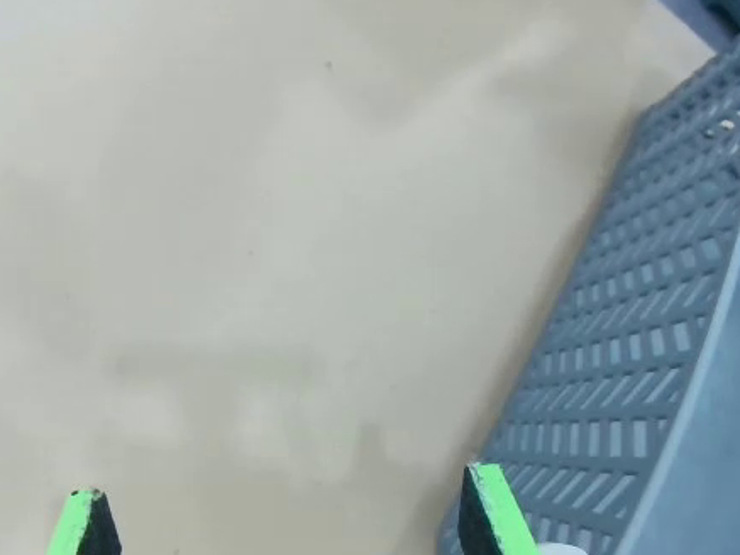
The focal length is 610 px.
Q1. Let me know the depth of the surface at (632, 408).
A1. ~6.7 inches

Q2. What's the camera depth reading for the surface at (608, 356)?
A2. ~8.1 inches

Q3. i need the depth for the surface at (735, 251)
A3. ~6.3 inches

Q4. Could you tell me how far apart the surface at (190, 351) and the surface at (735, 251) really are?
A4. ~7.8 inches

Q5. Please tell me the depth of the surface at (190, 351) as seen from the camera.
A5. ~9.2 inches

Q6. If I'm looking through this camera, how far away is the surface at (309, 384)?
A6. ~9.6 inches

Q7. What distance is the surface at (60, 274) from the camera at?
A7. ~8.9 inches

